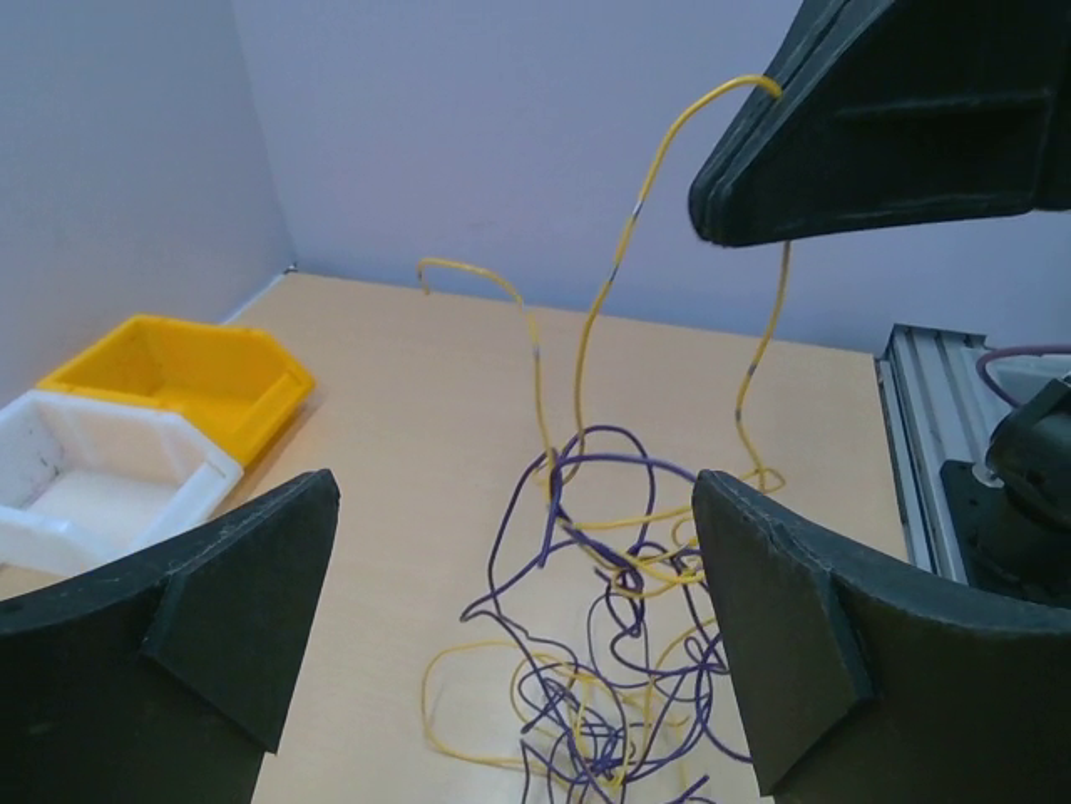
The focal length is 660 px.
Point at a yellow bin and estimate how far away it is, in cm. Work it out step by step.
Pixel: (228, 377)
Opposite edges: (99, 340), (292, 413)
Size in the image = sqrt((292 - 99)^2 + (413 - 340)^2) = 206 px
Actual size ≈ 18.7 cm
Distance = focal length * actual size / size in the image = 660 * 18.7 / 206 = 59.9 cm
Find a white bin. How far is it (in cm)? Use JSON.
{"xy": [102, 478], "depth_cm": 55.0}
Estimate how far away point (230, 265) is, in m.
0.75
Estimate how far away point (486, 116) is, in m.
0.68
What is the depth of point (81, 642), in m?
0.07
